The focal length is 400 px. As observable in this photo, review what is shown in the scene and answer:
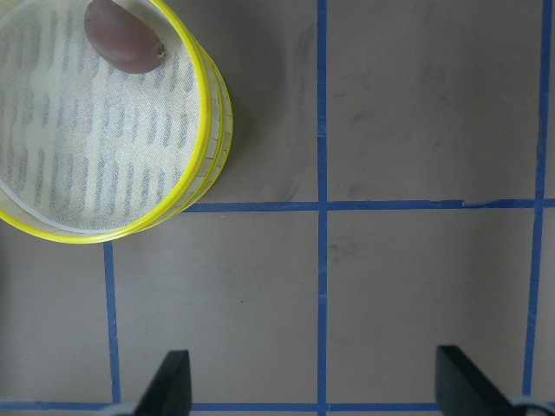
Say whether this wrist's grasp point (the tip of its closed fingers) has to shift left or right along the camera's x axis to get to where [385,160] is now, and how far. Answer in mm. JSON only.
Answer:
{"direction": "right", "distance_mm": 101}

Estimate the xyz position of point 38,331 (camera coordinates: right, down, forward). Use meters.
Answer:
(-0.288, 0.149, 0.471)

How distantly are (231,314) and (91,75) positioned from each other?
0.285 metres

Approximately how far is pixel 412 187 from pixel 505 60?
164 millimetres

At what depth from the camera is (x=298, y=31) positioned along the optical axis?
42.4 centimetres

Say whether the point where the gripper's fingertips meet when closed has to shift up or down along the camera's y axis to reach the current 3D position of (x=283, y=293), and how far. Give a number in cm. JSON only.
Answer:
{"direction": "down", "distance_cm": 4.0}

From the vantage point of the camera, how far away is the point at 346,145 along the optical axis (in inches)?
17.19

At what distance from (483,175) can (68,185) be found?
0.419 metres

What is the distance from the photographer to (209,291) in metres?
0.459

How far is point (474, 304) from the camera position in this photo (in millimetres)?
453

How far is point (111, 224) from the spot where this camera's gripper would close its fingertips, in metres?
0.264

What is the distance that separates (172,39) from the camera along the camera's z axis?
0.344 m

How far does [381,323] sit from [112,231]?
30.6cm

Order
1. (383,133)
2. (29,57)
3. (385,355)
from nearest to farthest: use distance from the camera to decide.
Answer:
(29,57) < (383,133) < (385,355)

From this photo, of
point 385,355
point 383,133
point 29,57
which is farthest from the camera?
point 385,355

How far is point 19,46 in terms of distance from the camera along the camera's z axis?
344mm

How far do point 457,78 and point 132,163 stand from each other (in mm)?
341

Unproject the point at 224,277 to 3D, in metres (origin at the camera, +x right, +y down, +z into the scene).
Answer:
(-0.067, 0.083, 0.457)

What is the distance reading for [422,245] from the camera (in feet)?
1.466

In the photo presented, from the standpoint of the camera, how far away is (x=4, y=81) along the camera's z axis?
347mm

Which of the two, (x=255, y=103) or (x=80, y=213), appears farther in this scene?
(x=255, y=103)

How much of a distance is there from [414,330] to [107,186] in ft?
1.181

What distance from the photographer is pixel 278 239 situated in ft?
1.477

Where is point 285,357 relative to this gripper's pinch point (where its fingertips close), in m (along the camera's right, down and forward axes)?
(-0.007, 0.117, 0.306)

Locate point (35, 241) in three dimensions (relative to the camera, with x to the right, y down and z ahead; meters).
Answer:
(-0.283, 0.041, 0.458)

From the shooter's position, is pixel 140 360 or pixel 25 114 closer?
pixel 25 114

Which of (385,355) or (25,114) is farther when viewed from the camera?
(385,355)
